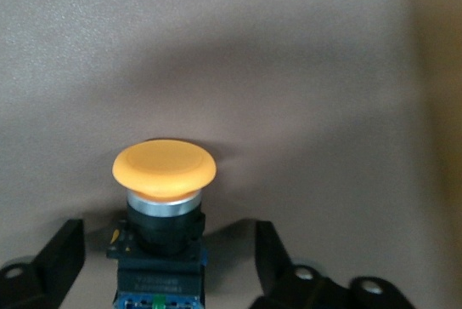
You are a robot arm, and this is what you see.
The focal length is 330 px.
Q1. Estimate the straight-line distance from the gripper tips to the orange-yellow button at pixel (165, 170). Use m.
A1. 0.059 metres

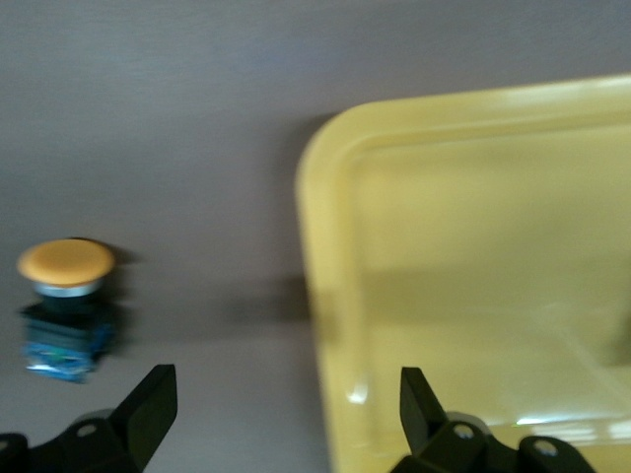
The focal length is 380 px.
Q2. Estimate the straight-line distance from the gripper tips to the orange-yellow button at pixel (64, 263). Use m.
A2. 0.135 metres

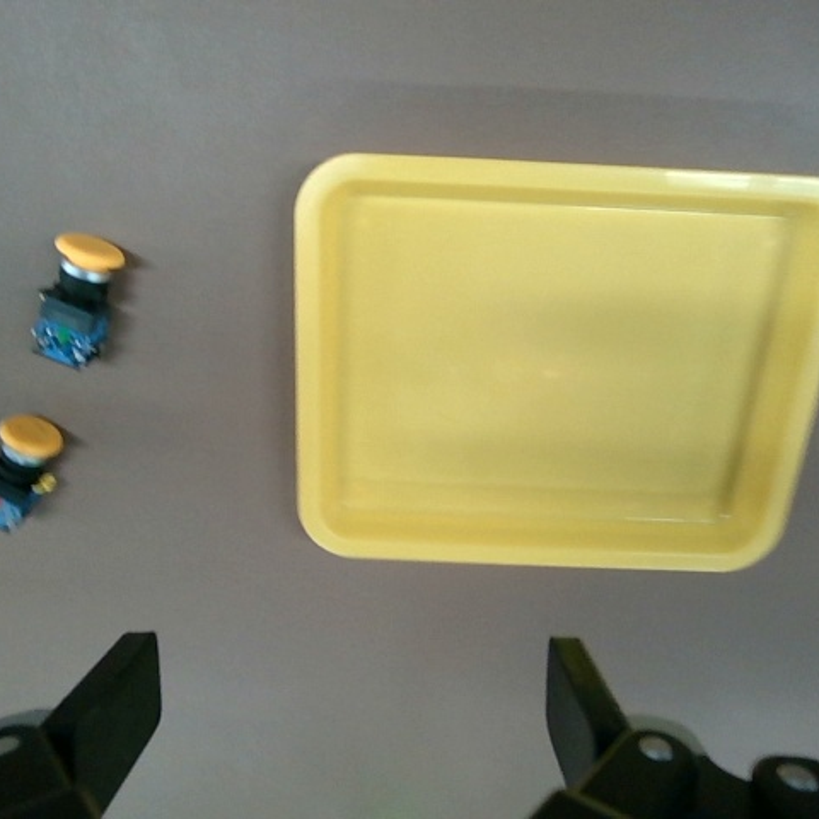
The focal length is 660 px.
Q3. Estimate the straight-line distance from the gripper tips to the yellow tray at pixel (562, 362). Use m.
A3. 0.316 metres

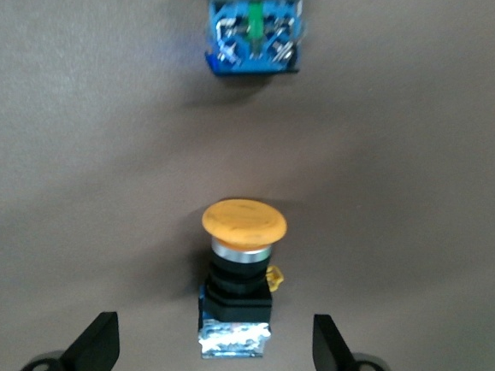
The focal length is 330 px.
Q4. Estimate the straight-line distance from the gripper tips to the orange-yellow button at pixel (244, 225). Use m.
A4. 0.056 metres

